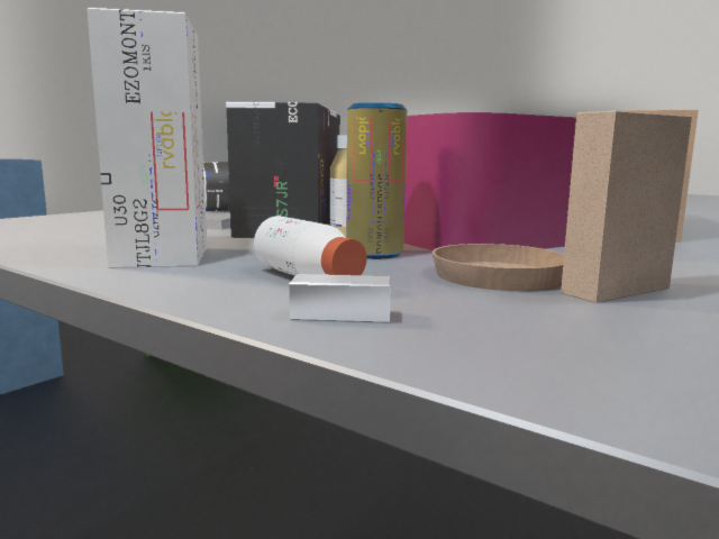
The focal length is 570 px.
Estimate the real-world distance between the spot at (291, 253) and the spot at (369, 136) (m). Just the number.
0.14
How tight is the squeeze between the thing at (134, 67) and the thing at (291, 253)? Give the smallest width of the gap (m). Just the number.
0.05
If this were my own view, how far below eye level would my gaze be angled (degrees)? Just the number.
12
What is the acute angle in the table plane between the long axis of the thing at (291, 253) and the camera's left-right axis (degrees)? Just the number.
51
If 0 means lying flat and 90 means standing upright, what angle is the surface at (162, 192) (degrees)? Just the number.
90
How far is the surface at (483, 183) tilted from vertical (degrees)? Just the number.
0
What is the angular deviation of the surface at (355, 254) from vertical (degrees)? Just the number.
0
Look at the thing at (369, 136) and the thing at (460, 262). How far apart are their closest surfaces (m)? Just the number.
0.05
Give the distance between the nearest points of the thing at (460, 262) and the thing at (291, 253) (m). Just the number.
0.06
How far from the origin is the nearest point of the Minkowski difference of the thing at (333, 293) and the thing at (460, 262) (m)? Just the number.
0.09
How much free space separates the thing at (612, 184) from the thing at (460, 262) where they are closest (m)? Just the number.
0.01
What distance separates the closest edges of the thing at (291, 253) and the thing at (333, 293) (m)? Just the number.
0.04
